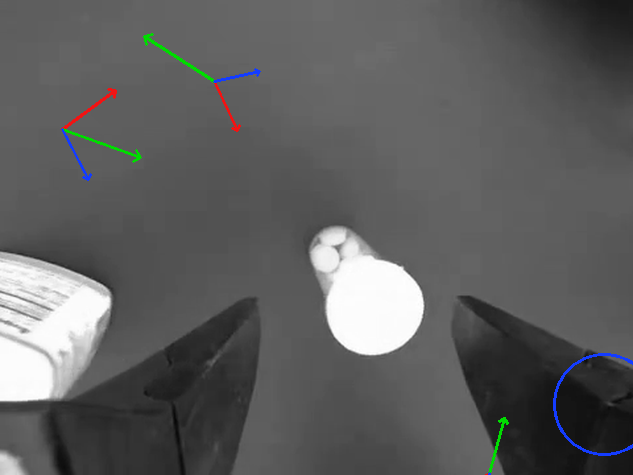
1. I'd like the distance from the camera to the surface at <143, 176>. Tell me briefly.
6.3 inches from the camera.
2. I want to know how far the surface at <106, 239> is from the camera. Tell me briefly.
Roughly 6.5 inches.
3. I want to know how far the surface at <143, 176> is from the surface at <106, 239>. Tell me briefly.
Straight line: 1.1 inches.
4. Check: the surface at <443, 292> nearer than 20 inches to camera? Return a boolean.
true
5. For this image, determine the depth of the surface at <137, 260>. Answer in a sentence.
The camera is 6.6 inches from the surface at <137, 260>.
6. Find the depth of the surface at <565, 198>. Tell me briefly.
Maybe 7.4 inches.
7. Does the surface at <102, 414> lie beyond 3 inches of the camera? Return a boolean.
false
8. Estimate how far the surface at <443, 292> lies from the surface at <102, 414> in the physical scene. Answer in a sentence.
I get 6.8 inches.
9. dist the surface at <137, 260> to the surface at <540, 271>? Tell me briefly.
Best guess: 7.0 inches.
